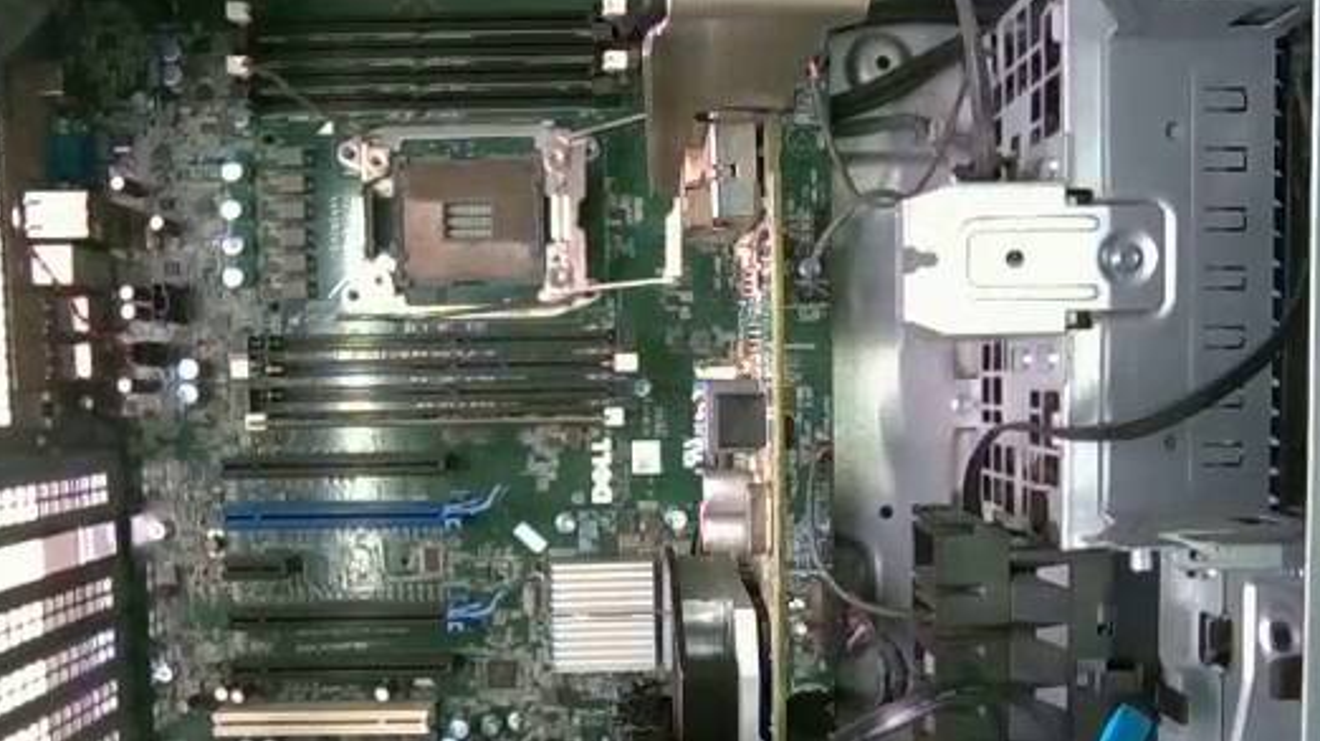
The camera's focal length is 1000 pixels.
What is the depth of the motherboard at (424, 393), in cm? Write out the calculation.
Actual span ≈ 30.3 cm
Endpoints: (56, 393), (828, 393)
Span in the image = 828 - 56 = 772 px
Depth = focal length · actual span / span in the image = 1000 · 30.3 / 772 = 39.2 cm
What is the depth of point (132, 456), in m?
0.399
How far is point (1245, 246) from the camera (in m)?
0.320
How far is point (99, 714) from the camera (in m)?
0.379
